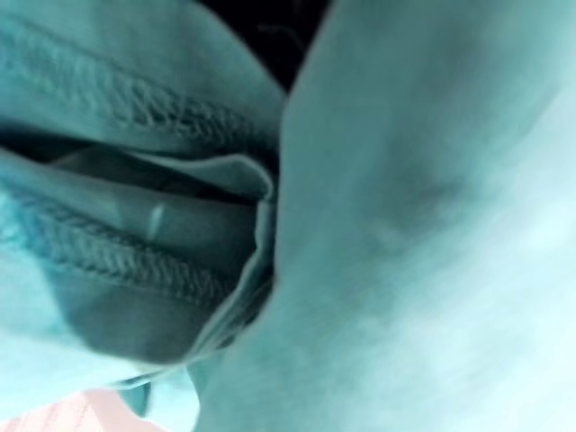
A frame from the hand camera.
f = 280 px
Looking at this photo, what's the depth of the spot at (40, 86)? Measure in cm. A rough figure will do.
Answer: About 6 cm.
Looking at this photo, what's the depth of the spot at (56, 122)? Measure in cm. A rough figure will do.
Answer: About 6 cm.
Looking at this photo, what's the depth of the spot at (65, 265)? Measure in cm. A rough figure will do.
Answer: About 6 cm.
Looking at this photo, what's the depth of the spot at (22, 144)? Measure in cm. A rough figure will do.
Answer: About 6 cm.
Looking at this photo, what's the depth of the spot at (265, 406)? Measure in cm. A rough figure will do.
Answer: About 5 cm.
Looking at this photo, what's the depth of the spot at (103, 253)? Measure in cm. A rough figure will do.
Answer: About 6 cm.
